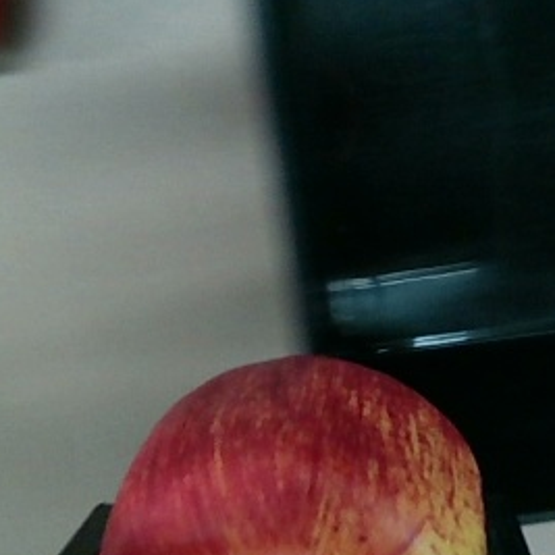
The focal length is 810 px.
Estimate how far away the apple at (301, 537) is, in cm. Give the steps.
True size ≈ 6.3 cm
Edge pixels: (104, 537), (483, 537)
Apparent size = 483 − 104 = 379 px
Depth = focal length × true size ÷ apparent size = 810 × 6.3 ÷ 379 = 13.5 cm
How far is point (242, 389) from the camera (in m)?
0.146
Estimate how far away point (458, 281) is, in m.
0.331
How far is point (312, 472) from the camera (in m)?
0.128
